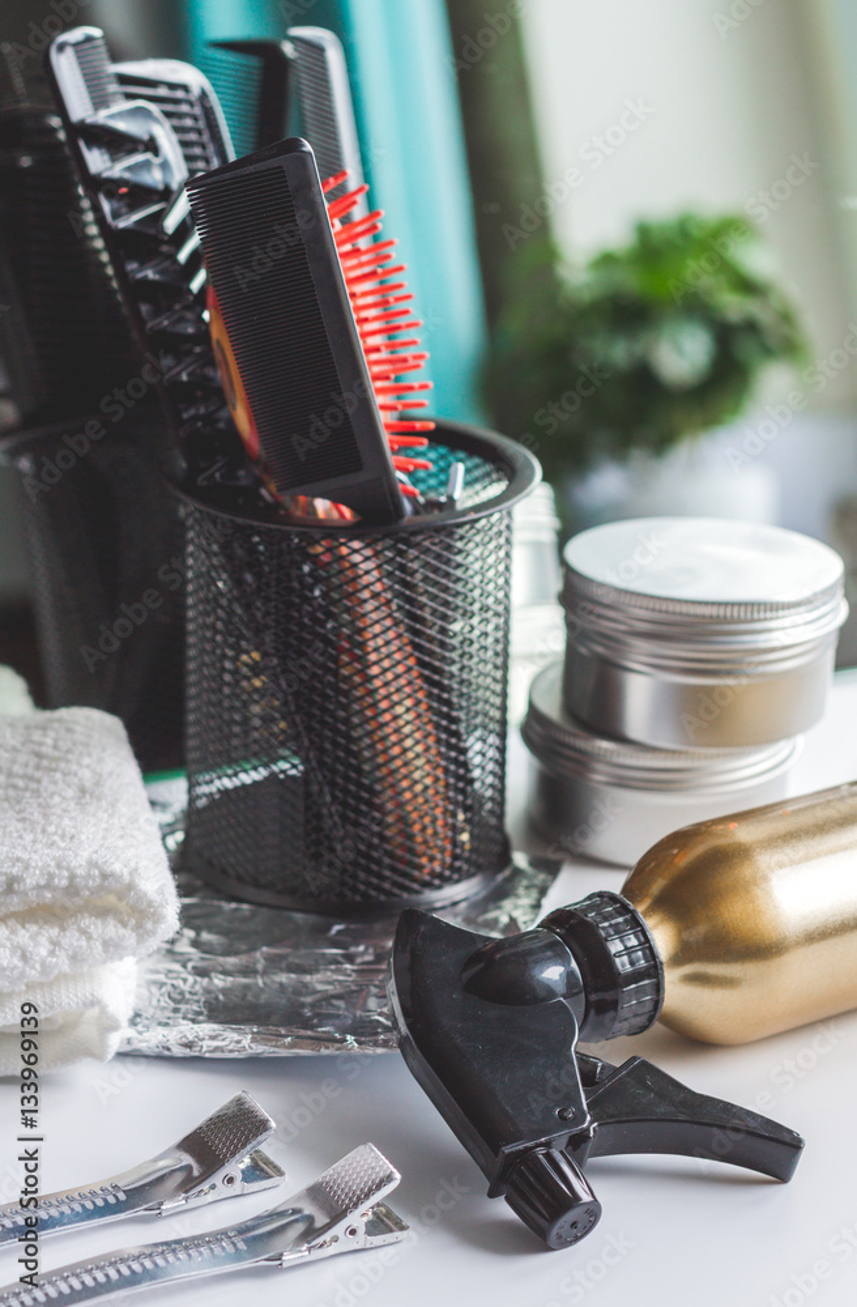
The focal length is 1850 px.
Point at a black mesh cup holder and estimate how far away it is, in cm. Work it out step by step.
Location: (354, 694)
Opposite edges: (299, 906), (444, 424)
Size in pixels = √((444 − 299)² + (906 − 424)²) = 503 px
Physical size ≈ 11.6 cm
Depth = focal length × physical size ÷ size in pixels = 1850 × 11.6 ÷ 503 = 42.7 cm
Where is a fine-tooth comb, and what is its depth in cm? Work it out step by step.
Location: (294, 333)
Opposite edges: (242, 161), (365, 522)
Size in pixels = √((365 − 242)² + (522 − 161)²) = 381 px
Physical size ≈ 7.9 cm
Depth = focal length × physical size ÷ size in pixels = 1850 × 7.9 ÷ 381 = 38.4 cm
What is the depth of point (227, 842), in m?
0.445
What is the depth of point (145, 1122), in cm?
38.0
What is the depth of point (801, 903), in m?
0.378
